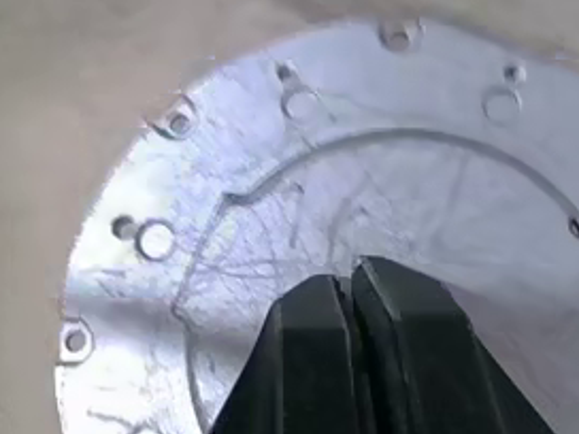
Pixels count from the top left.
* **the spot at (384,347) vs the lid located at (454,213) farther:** The lid located at (454,213)
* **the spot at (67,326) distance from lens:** 0.117m
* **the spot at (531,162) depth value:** 0.121m
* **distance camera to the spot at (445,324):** 0.075m
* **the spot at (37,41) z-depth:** 0.230m
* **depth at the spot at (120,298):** 0.117m
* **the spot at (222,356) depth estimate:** 0.113m
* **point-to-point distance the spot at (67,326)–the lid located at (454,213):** 0.057m
